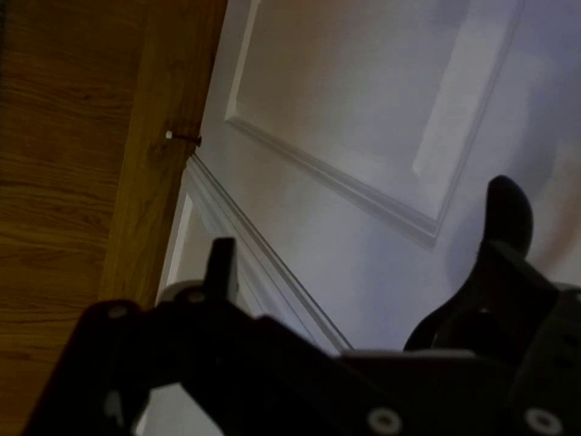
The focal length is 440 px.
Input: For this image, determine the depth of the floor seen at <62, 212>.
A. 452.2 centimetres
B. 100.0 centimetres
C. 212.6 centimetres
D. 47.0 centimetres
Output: B.
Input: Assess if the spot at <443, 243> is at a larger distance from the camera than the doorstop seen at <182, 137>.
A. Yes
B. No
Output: B.
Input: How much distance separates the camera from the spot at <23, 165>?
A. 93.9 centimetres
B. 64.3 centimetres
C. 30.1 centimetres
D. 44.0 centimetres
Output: A.
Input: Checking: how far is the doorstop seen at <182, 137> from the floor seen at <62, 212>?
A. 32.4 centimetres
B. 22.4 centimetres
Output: A.
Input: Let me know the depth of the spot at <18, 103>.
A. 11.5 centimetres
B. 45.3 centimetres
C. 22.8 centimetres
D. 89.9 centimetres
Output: D.
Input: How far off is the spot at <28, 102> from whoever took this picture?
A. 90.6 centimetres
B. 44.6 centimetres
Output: A.
